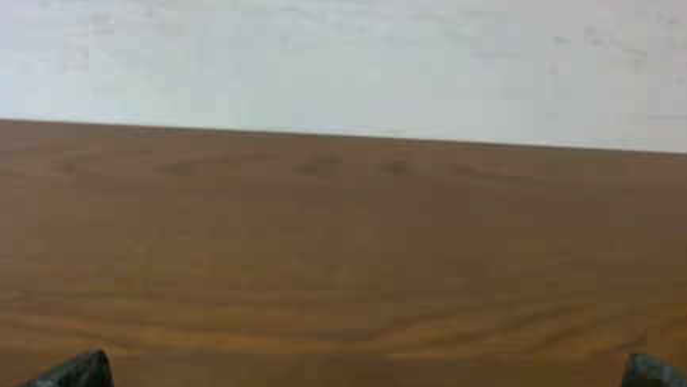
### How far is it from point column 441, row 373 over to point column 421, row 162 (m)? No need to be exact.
~0.29 m

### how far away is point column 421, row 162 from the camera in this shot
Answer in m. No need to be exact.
~0.56 m

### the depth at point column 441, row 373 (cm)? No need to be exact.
~31 cm

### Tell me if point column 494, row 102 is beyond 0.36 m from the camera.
yes

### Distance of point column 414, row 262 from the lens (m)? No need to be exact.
~0.41 m

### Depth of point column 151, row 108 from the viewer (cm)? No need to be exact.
~59 cm

